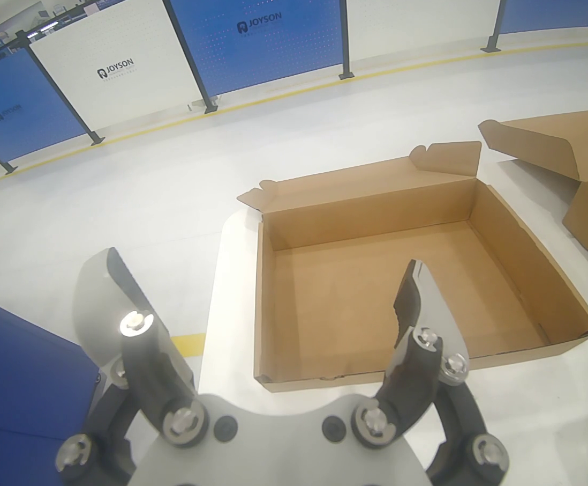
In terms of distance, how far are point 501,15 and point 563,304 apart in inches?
140.69

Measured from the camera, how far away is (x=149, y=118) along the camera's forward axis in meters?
2.936

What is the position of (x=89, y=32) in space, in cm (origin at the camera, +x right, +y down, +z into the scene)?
(-193.1, -199.9, 220.6)

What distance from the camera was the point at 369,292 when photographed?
0.344m

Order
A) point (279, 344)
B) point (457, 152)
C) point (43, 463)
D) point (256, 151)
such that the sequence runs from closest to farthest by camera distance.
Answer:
point (279, 344) → point (457, 152) → point (43, 463) → point (256, 151)

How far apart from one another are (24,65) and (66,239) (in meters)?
2.095

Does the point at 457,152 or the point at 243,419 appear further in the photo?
the point at 457,152

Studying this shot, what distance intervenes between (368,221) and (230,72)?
2971 mm

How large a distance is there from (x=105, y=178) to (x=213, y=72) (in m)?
1.545

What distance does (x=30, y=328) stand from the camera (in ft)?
2.735

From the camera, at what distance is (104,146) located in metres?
2.853

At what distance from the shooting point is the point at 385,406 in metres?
0.066

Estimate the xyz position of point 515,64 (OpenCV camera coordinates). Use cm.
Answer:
(206.8, -166.2, 230.3)

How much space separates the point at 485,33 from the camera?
8.211ft

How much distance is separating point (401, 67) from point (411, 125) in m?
1.211

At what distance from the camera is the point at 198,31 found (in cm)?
234.6

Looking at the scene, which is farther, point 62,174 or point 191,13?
point 62,174

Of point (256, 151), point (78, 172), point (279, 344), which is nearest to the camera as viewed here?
point (279, 344)

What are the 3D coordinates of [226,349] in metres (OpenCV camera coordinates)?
(-0.087, 0.137, 0.321)

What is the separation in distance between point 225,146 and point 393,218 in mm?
2178

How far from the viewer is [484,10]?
2.340m

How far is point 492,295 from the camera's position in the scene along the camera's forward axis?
0.310 m

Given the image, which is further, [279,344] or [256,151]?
[256,151]
